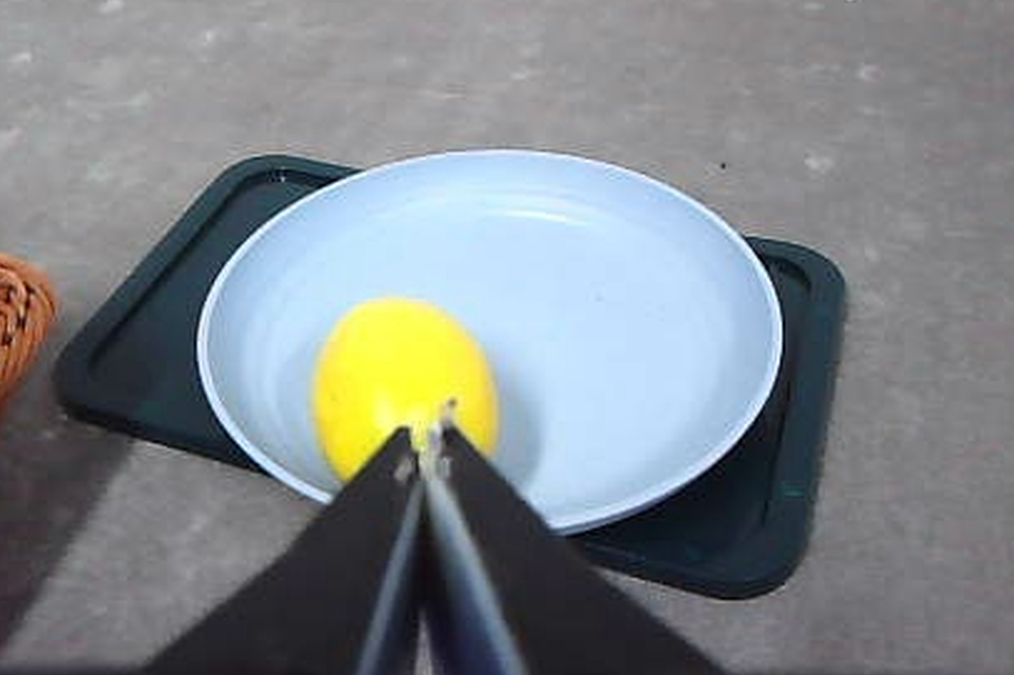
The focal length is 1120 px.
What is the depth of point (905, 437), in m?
0.373
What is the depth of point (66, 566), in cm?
35.8
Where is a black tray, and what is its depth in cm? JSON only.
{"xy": [761, 519], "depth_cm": 34.6}
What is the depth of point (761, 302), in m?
0.382
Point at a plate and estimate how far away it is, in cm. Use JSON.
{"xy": [606, 292], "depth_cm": 42.2}
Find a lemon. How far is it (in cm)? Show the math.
Position in the image: (402, 377)
Endpoints: (311, 398), (490, 364)
Size in pixels = √((490 − 311)² + (398 − 364)²) = 182 px
Physical size ≈ 5.5 cm
Distance = focal length × physical size / size in pixels = 1120 × 5.5 / 182 = 33.8 cm
